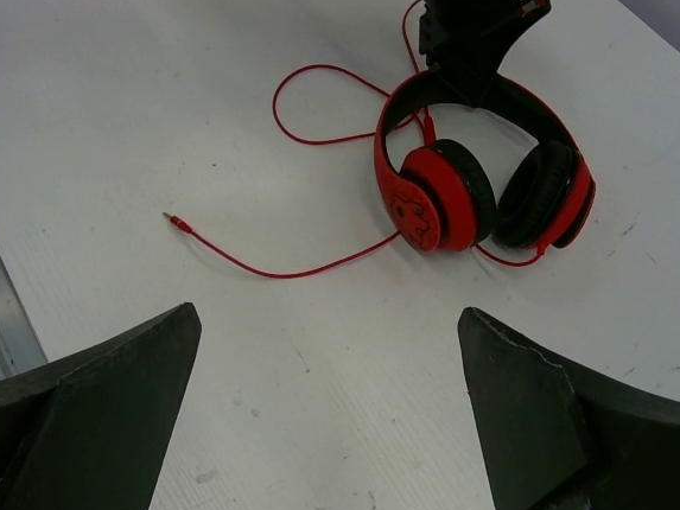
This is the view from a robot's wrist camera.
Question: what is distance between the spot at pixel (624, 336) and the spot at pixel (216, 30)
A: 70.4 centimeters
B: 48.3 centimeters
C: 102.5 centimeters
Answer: B

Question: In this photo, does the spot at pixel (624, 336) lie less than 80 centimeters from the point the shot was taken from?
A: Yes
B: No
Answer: A

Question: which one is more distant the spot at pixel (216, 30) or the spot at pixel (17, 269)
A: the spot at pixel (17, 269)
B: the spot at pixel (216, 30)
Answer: B

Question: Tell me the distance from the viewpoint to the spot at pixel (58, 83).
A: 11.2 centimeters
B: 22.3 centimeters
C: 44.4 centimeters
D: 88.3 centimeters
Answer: C

